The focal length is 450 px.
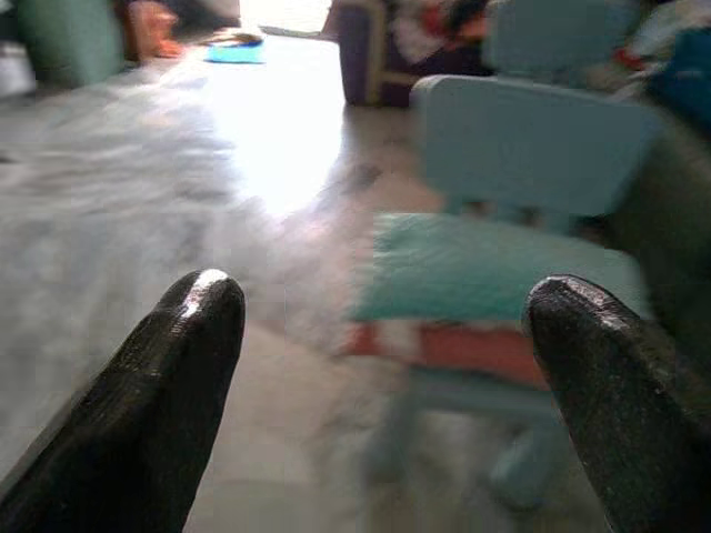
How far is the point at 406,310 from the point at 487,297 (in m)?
0.113

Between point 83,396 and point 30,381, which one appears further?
point 30,381

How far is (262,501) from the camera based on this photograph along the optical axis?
82.5 centimetres

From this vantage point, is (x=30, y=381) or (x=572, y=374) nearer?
(x=572, y=374)

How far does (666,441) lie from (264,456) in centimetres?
91.4

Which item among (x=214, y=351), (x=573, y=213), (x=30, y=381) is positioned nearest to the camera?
(x=214, y=351)

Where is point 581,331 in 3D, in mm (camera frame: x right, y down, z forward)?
(40, 12, 83)

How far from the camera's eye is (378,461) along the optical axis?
83.9cm

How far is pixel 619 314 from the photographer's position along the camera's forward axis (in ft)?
0.257

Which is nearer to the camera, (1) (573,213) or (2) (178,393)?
(2) (178,393)

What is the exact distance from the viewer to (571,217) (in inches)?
31.88

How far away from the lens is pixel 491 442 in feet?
3.091

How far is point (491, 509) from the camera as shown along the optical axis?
847 millimetres

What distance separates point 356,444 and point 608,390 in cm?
90.3

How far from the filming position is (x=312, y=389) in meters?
0.997

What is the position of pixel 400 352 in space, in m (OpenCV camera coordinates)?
(0.058, 0.119, 0.634)

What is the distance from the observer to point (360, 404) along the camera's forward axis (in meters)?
0.978

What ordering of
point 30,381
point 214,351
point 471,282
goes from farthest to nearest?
point 30,381
point 471,282
point 214,351

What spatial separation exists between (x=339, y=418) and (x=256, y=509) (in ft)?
0.758

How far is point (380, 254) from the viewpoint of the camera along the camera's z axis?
27.58 inches

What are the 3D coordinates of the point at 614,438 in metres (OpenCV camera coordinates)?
(0.042, 0.028, 0.074)

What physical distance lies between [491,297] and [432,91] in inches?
13.58

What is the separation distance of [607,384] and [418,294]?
1.843ft
